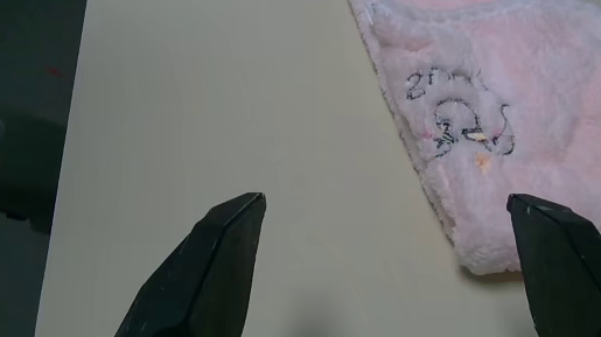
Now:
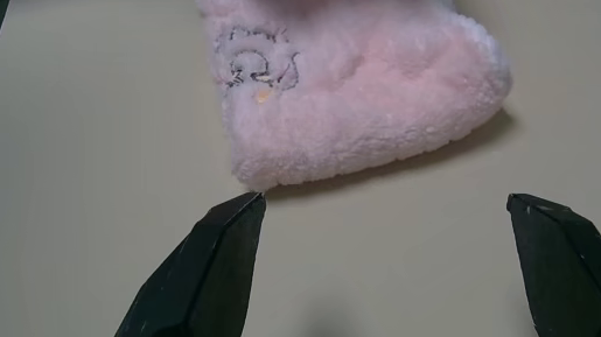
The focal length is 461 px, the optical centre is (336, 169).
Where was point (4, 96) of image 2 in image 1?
[118, 10]
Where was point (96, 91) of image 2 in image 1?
[203, 14]
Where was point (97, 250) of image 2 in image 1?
[225, 147]
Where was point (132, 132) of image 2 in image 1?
[242, 53]
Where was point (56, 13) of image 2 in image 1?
out of view
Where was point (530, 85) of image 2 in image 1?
out of view
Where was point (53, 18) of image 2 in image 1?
out of view
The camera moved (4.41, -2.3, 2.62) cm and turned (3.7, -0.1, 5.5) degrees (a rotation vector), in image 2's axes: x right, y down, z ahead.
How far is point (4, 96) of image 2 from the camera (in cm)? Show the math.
Same point in image 1: (118, 10)
Lens distortion: small
With the camera's turn undone = (118, 10) rotated by (-3.7, 0.1, -5.5) degrees = (110, 64)
Shift in x = 110 - 4 = 106 px
Pixels from centre = 110 - 336 = -226 px
Depth = (focal length * move right - pixels from centre * move ahead) / shift = (461 * 4.41 - (-226) * 2.62) / 106 = (2033.01 - (-592.12)) / 106 = 2625.13 / 106 = 24.8 cm
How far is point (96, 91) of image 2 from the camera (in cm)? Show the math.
Same point in image 1: (203, 14)
Lens distortion: small
With the camera's turn undone = (203, 14) rotated by (-3.7, 0.1, -5.5) degrees = (194, 60)
Shift in x = 194 - 96 = 98 px
Pixels from centre = 194 - 336 = -142 px
Depth = (focal length * move right - pixels from centre * move ahead) / shift = (461 * 4.41 - (-142) * 2.62) / 98 = (2033.01 - (-372.04)) / 98 = 2405.05 / 98 = 24.5 cm
